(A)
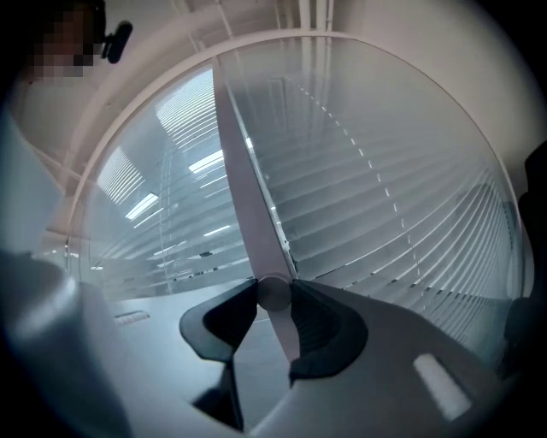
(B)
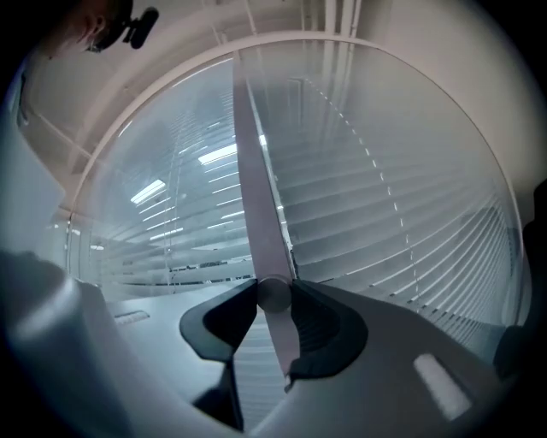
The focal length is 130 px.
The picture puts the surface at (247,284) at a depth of 9.5 cm.
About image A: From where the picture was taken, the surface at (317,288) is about 8.1 cm away.
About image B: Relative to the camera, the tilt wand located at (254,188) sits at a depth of 13.6 cm.
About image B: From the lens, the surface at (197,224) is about 18.1 cm away.
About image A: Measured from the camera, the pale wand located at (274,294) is 10.0 cm away.
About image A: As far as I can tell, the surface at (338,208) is 14.6 cm from the camera.
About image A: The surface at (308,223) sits 14.6 cm from the camera.
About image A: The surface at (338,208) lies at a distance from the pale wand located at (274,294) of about 11.8 cm.
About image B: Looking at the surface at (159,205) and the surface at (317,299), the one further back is the surface at (159,205).
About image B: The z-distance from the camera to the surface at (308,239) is 14.8 cm.
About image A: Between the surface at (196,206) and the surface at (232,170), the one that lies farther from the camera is the surface at (196,206).
